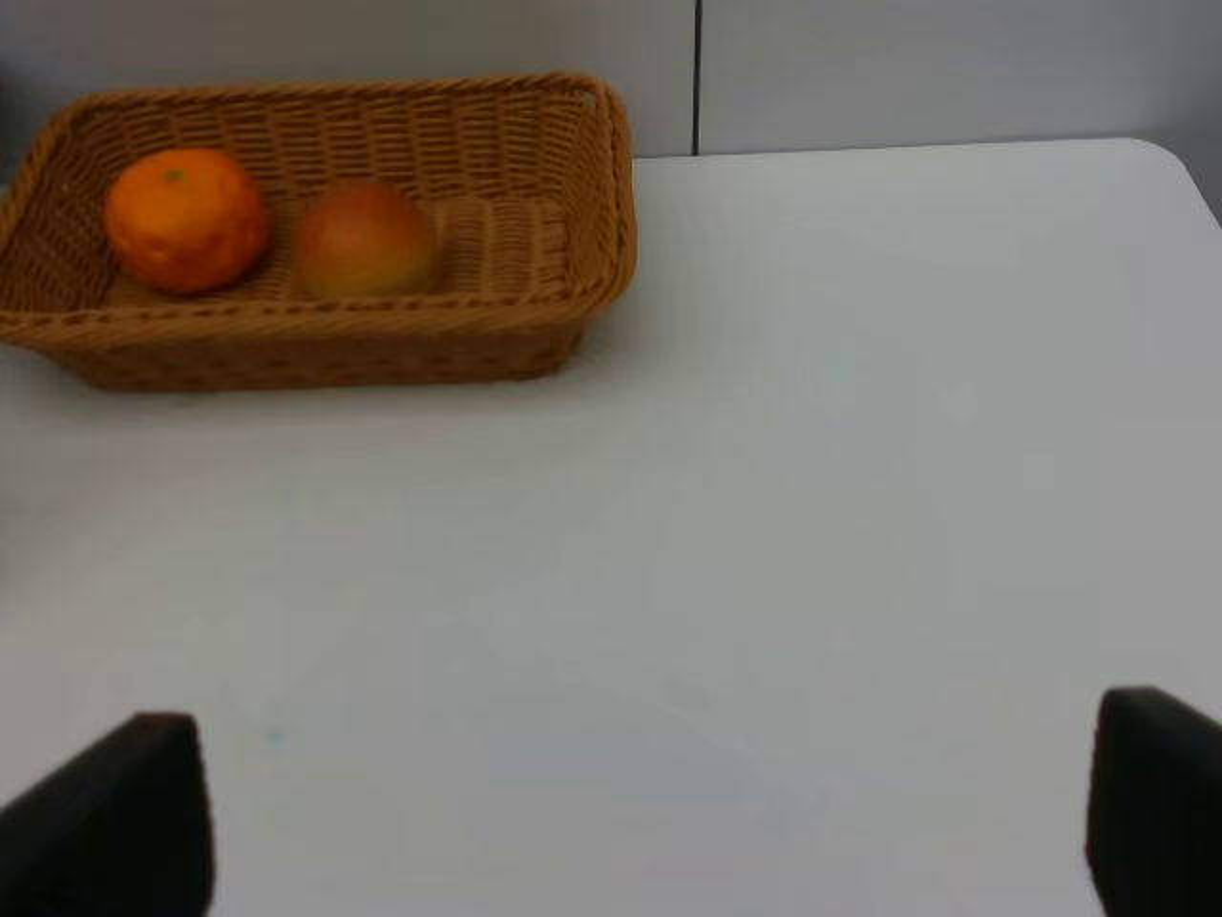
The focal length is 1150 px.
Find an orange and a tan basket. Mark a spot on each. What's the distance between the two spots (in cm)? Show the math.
Orange: pixel (188, 224), depth ≈ 52.1 cm
Tan basket: pixel (516, 161), depth ≈ 59.4 cm
Gap in the image plane ≈ 14.9 cm
Depth gap = 59.4 − 52.1 = 7.3 cm
Distance = √(gap in the image plane² + depth gap²) = √(14.9² + 7.3²) = 16.6 cm
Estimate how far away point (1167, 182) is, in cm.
61.1
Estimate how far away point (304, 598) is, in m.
0.446
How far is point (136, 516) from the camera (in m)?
0.477
